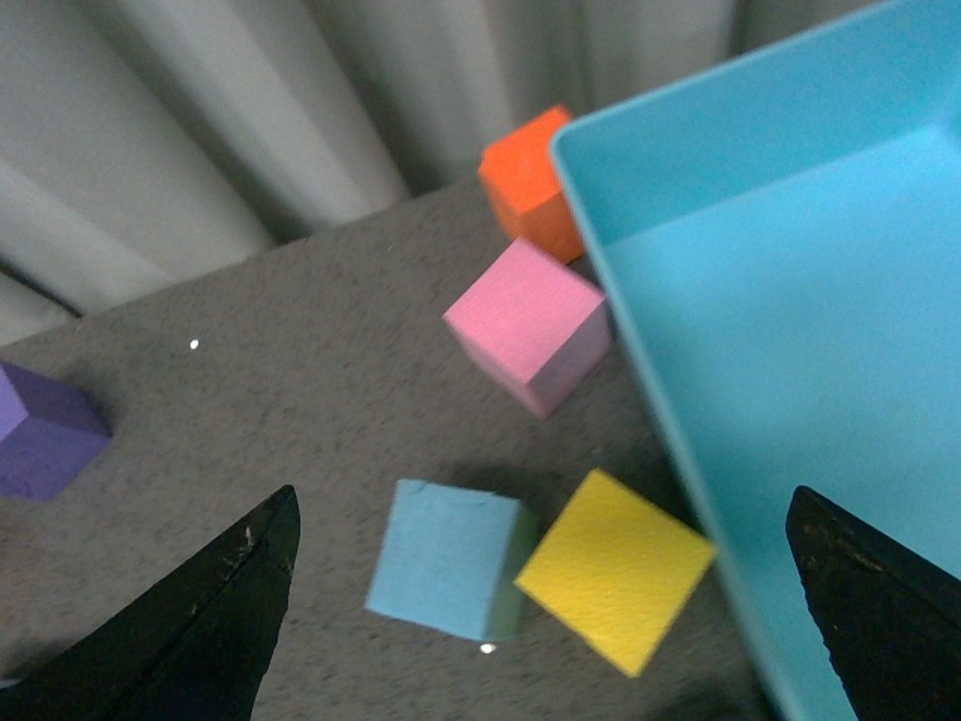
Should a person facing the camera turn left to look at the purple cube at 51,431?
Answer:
no
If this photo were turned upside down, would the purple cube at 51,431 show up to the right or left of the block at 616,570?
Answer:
right
